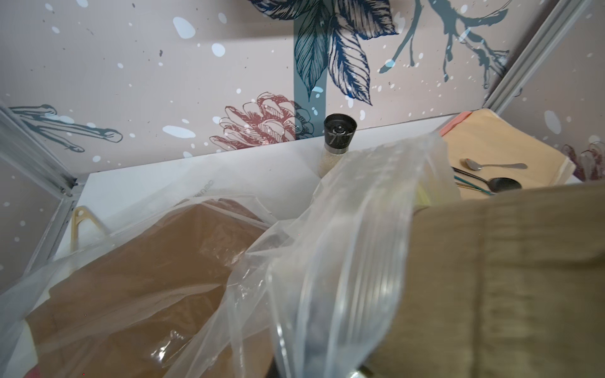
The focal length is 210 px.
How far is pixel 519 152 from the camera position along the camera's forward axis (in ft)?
1.803

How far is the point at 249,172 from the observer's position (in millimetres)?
494

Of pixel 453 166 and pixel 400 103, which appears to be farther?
pixel 400 103

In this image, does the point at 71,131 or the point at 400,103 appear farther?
the point at 400,103

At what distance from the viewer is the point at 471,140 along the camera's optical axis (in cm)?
57.4

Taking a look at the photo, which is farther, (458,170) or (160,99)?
(458,170)

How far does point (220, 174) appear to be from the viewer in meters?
0.490

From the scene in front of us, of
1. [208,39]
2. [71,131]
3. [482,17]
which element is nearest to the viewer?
[208,39]

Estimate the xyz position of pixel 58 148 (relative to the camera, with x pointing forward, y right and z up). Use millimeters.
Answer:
(452, -519, 72)

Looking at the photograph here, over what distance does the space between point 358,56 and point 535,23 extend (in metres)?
0.512

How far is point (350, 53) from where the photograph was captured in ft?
1.625

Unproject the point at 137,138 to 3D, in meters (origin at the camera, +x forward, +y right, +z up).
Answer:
(0.486, -0.376, 0.099)

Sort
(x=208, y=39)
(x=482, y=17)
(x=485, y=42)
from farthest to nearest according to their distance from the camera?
(x=485, y=42) > (x=482, y=17) > (x=208, y=39)

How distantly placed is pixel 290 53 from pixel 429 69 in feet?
1.303

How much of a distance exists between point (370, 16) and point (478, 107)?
0.538m

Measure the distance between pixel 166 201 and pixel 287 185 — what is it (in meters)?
0.254

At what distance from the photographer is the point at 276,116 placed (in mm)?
548

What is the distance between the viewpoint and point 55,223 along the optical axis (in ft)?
1.437

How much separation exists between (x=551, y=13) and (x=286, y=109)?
0.701 metres

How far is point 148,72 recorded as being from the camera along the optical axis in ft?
1.340

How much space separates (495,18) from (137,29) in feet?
2.633

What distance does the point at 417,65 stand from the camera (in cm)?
56.6

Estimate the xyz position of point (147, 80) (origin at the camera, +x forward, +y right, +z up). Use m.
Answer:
(0.416, -0.301, 0.192)
